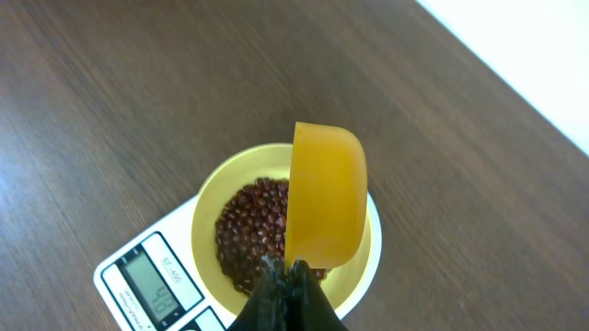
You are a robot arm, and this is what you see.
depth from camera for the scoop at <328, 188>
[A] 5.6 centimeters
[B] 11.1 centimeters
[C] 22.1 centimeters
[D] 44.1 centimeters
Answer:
B
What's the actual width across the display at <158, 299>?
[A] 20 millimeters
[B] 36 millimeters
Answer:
A
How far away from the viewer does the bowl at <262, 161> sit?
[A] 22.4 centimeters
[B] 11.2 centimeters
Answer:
A
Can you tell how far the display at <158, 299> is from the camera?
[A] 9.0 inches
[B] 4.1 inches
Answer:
A
